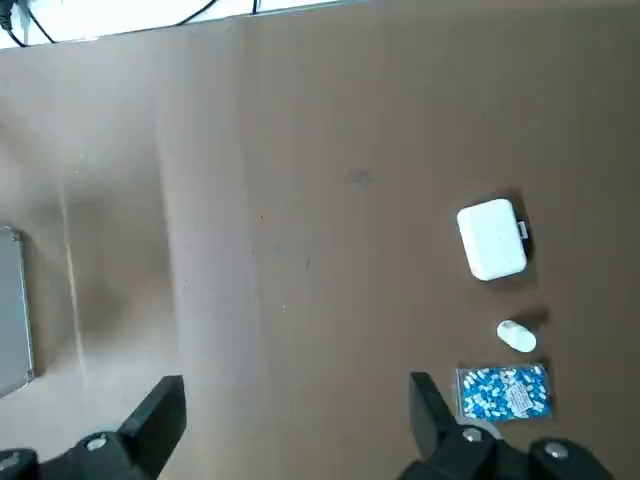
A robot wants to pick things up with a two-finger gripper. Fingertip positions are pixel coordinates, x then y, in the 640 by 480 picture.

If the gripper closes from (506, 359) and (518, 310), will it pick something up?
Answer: Yes

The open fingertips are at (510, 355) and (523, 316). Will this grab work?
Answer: Yes

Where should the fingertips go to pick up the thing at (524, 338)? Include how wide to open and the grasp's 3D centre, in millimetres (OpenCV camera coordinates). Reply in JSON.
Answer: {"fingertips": [[505, 351], [525, 320]], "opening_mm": 52, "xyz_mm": [278, 135, 552]}

